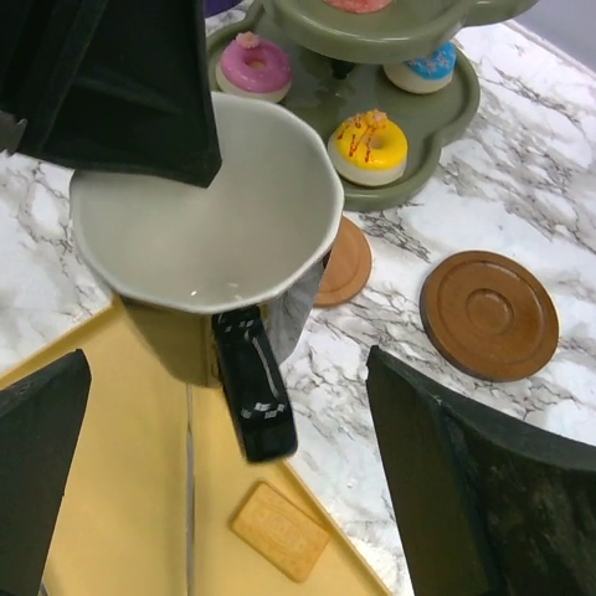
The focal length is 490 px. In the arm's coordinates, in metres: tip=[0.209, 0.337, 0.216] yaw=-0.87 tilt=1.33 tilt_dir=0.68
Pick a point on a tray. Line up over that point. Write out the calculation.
Tray: at (121, 527)
Where the gripper would land: (226, 365)
Offset right in the picture ≈ -0.058 m
Offset up in the picture ≈ -0.040 m
Picture right, in the arm's axes = (cos(yaw), sin(yaw)) = (cos(-0.87), sin(-0.87)) = (0.645, -0.764)
Picture up, in the arm's axes = (-sin(yaw), cos(yaw)) = (0.764, 0.645)
Move = offset right * picture right + offset up * picture up = -0.058 * (0.645, -0.764) + (-0.040) * (0.764, 0.645) = (-0.068, 0.019) m
New position = tip + move = (0.209, 0.337) + (-0.068, 0.019) = (0.141, 0.356) m
Distance to move = sqrt((-0.068)^2 + 0.019^2) = 0.071 m
Lined up before moving (within 0.02 m)? 0.071 >= 0.02, so no
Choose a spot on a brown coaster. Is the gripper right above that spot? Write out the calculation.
Brown coaster: at (489, 319)
Where the gripper would land: (226, 365)
Offset right in the picture ≈ 0.215 m
Offset up in the picture ≈ 0.108 m
Picture right, in the arm's axes = (cos(yaw), sin(yaw)) = (cos(-0.87), sin(-0.87)) = (0.645, -0.764)
Picture up, in the arm's axes = (-sin(yaw), cos(yaw)) = (0.764, 0.645)
Move = offset right * picture right + offset up * picture up = 0.215 * (0.645, -0.764) + 0.108 * (0.764, 0.645) = (0.221, -0.095) m
New position = tip + move = (0.209, 0.337) + (0.221, -0.095) = (0.430, 0.242) m
Distance to move = sqrt(0.221^2 + (-0.095)^2) = 0.241 m
Lined up (within 0.02 m)? 0.241 >= 0.02, so no
